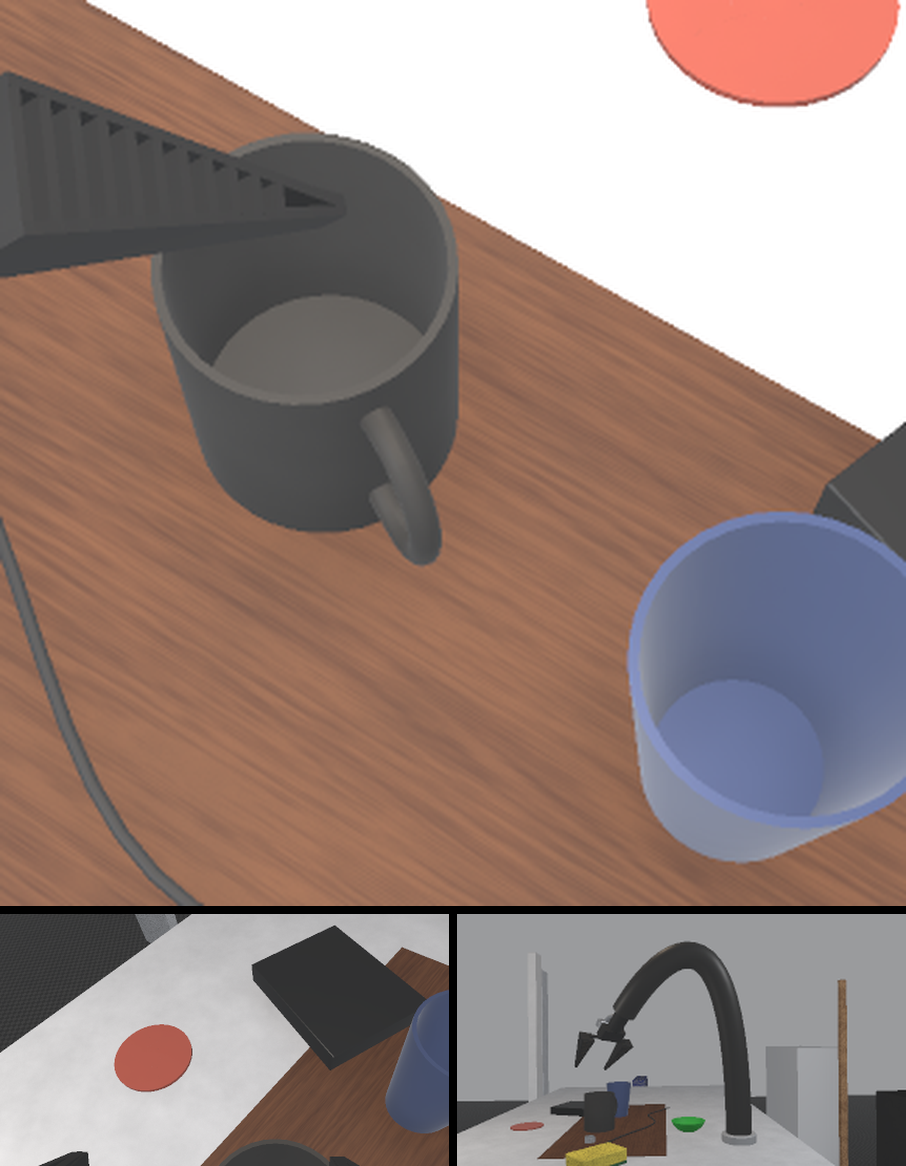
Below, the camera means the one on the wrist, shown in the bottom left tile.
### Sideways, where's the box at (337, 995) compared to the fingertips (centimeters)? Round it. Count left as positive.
-12

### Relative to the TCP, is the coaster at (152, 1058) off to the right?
no

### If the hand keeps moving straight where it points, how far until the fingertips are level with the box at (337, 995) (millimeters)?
259

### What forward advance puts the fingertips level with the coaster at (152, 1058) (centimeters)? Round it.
26

